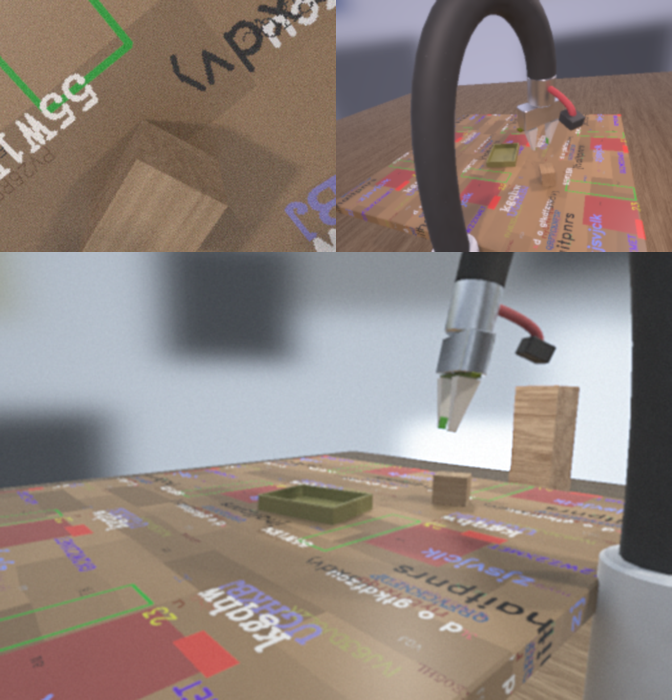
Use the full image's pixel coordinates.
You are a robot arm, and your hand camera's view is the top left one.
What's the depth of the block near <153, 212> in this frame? ~17cm.
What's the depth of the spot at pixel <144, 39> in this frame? ~20cm.
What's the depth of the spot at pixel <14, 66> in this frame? ~20cm.
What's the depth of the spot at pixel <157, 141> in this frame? ~19cm.
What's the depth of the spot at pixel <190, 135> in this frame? ~21cm.
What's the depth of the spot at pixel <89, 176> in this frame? ~22cm.
